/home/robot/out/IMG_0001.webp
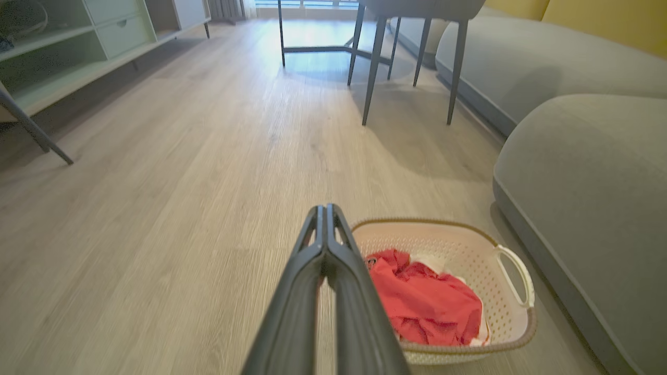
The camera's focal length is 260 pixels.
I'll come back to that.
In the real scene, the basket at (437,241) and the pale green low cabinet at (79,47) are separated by 169.3 centimeters, point to point.
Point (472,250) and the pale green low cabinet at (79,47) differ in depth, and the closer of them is point (472,250).
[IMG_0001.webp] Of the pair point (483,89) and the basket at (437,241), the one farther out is point (483,89).
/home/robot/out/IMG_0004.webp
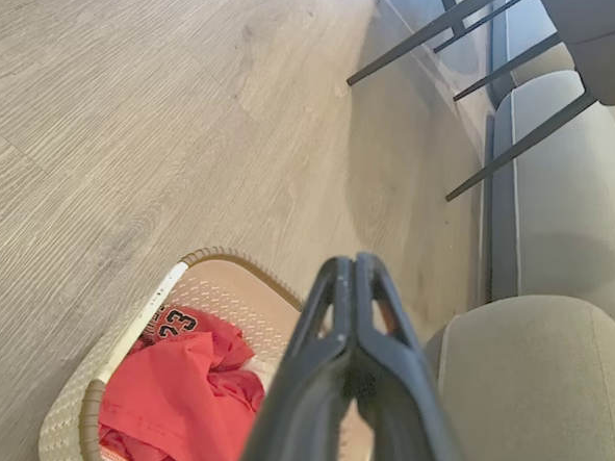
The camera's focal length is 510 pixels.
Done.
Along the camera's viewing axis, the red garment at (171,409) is 47.7 centimeters out.
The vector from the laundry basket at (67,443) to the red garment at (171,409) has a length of 10.9 centimeters.
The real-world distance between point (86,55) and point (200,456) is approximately 47.7 centimeters.
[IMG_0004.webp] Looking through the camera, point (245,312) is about 54.9 centimeters away.
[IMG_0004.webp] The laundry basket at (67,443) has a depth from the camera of 37.9 centimeters.
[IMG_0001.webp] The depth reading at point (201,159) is 89.6 centimeters.
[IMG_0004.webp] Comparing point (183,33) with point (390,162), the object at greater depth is point (390,162).
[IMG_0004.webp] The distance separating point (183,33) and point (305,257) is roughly 38.2 centimeters.
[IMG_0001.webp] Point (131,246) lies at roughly 62.4 centimeters from the camera.
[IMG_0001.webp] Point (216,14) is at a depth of 255.5 centimeters.
